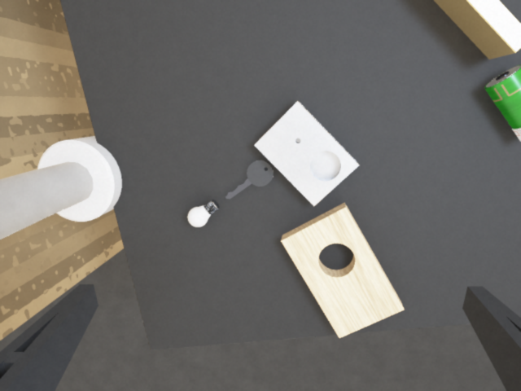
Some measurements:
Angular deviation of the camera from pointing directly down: 15°
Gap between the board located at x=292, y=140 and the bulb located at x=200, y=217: 0.07 metres
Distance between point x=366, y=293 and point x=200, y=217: 0.19 metres
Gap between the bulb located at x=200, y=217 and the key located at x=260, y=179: 0.01 metres
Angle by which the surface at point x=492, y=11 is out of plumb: 90°
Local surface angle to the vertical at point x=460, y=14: 0°
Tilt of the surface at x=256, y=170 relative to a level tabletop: 0°
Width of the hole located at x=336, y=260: 0.04 metres
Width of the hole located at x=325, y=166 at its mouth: 0.03 metres
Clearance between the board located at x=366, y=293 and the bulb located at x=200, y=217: 0.07 metres
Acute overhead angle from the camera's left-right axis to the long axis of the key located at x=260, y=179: 45°
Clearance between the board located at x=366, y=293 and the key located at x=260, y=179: 0.06 metres
